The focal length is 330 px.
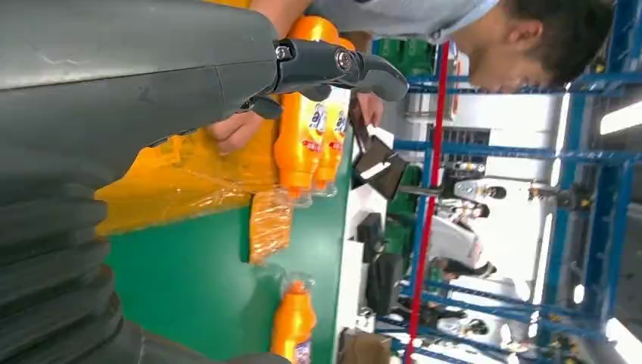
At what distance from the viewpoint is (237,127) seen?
0.406m

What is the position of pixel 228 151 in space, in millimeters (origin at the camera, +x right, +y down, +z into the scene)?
(-125, -41, 412)

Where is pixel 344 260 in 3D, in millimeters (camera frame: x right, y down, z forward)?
(51, 213, 902)

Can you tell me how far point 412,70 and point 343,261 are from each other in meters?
1.863

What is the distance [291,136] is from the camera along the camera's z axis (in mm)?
488

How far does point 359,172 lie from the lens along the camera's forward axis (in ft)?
2.950

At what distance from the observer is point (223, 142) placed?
1.317ft

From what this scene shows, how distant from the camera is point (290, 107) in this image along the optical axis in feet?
1.589

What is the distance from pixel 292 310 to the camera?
571 mm

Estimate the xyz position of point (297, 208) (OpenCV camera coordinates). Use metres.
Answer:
(-0.058, 0.050, 0.645)

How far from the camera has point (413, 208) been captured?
2.281 m

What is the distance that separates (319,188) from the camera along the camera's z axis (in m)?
0.618

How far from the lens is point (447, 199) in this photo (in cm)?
344.8
